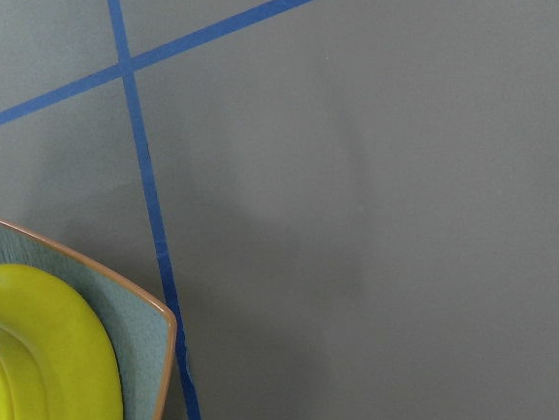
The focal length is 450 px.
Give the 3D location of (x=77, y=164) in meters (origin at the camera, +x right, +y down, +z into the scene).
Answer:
(-0.153, -0.035, 0.342)

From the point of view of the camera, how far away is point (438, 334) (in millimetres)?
259

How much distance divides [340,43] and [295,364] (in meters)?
0.20

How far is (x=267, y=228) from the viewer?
29.2 centimetres

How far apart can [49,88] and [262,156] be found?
0.19 meters

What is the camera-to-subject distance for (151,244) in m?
0.32

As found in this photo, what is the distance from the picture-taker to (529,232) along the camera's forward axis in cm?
24.2

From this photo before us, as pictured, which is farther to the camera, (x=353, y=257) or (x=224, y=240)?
(x=224, y=240)

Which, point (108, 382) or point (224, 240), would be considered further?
point (224, 240)

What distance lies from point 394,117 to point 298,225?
0.09 metres

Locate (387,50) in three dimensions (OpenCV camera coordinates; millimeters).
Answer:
(64, -94, 266)

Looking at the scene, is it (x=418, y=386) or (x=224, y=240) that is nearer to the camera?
(x=418, y=386)

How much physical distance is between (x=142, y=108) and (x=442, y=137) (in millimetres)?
204

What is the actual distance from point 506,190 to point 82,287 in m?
0.25

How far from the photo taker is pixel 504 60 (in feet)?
0.80

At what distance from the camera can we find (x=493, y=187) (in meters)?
0.25

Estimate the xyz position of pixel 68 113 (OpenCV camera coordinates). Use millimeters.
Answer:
(-161, -74, 345)

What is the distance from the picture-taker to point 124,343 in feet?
0.89

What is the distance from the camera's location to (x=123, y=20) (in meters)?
0.33

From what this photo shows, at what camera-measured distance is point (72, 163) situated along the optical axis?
34.4 cm

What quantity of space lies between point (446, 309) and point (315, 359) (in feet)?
0.28
